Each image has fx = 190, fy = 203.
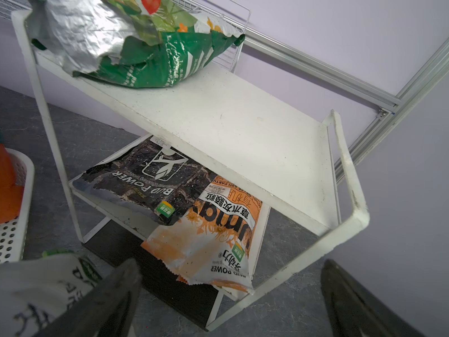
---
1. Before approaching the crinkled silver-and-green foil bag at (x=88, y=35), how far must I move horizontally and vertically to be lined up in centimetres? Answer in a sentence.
Jog 9.7 cm to the left and 10.4 cm up.
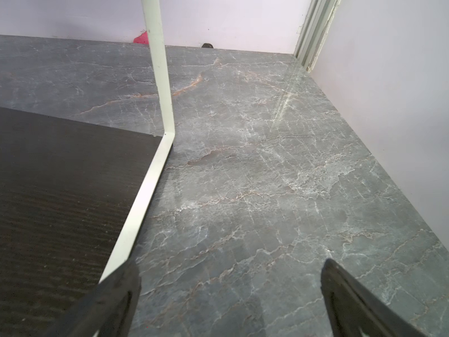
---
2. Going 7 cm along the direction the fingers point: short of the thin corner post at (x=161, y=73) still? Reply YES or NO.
YES.
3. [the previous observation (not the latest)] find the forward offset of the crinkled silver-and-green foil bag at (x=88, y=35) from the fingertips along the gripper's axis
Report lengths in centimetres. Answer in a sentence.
The crinkled silver-and-green foil bag at (x=88, y=35) is 8.8 cm ahead.
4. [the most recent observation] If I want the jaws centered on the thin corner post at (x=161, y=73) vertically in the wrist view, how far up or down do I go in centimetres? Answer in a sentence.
Jog 8.0 cm up.
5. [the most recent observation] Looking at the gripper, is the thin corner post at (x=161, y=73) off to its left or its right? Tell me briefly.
Looks like left.
